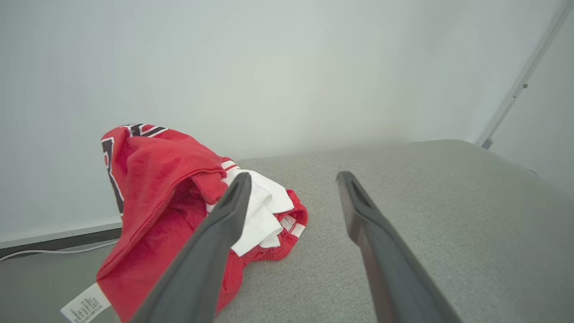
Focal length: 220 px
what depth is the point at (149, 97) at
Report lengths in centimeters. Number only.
43.5
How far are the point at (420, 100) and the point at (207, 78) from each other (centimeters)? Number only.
54.9
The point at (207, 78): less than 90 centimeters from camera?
Yes
